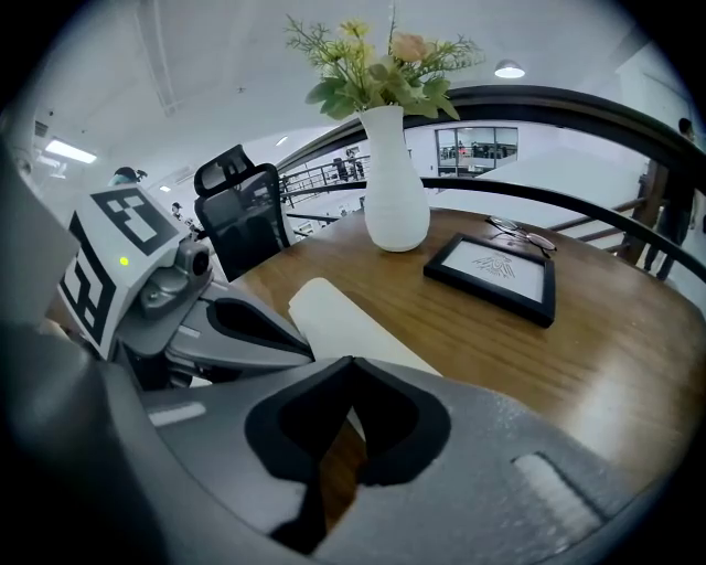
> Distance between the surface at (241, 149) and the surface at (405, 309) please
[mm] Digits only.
967
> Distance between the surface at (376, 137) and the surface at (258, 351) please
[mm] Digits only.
258
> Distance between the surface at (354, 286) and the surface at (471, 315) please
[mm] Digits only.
141
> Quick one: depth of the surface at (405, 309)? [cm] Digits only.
17.1
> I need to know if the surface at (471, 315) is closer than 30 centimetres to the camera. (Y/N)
Y
